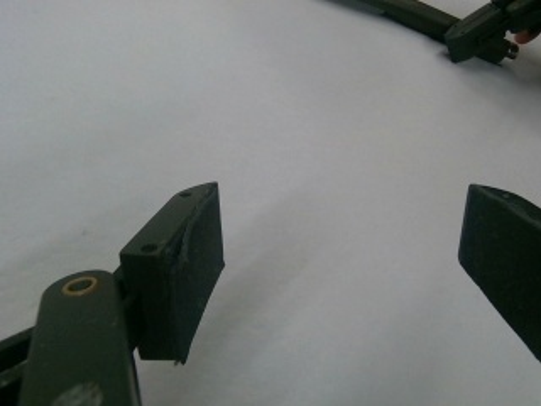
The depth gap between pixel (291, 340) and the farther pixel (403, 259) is 32 millimeters.
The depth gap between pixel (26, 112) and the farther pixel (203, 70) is 39 millimeters.
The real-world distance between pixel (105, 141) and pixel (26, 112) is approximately 33 millimeters.
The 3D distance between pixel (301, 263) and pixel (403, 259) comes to 52 millimeters.
